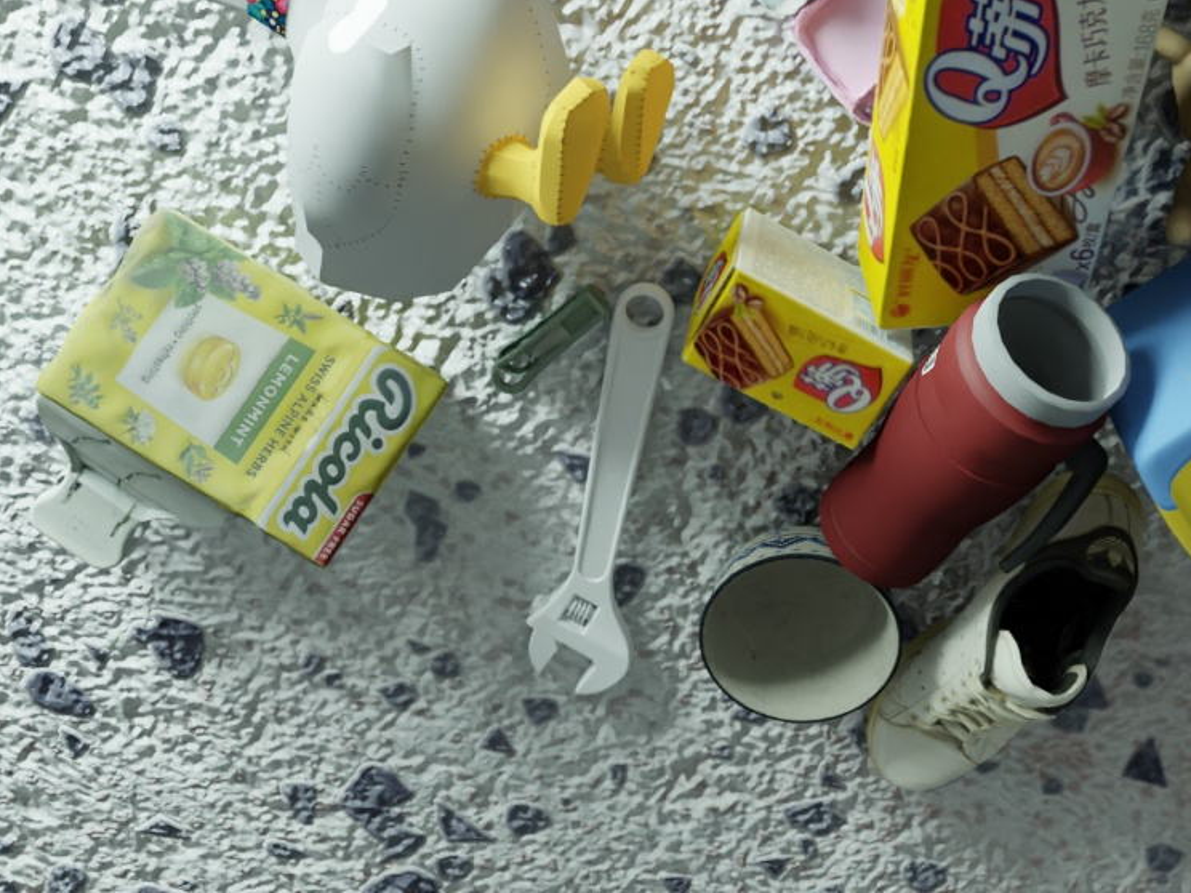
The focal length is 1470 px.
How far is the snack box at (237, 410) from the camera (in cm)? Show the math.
Endpoints: (287, 277), (97, 568)
Physical size: about 18.6 cm
Size in the image = sqrt((287 - 97)^2 + (568 - 277)^2) = 348 px
Distance = focal length * physical size / size in the image = 1470 * 18.6 / 348 = 78.6 cm
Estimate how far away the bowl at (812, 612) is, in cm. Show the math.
Endpoints: (698, 623), (898, 623)
Physical size: about 11.6 cm
Size in the image = 898 - 698 = 200 px
Distance = focal length * physical size / size in the image = 1470 * 11.6 / 200 = 85.3 cm
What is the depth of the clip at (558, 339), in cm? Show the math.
Endpoints: (494, 385), (605, 291)
Physical size: about 8.0 cm
Size in the image = sqrt((605 - 494)^2 + (385 - 291)^2) = 145 px
Distance = focal length * physical size / size in the image = 1470 * 8.0 / 145 = 81.1 cm
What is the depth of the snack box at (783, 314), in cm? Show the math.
Endpoints: (704, 274), (902, 383)
Physical size: about 11.8 cm
Size in the image = sqrt((902 - 704)^2 + (383 - 274)^2) = 226 px
Distance = focal length * physical size / size in the image = 1470 * 11.8 / 226 = 76.8 cm
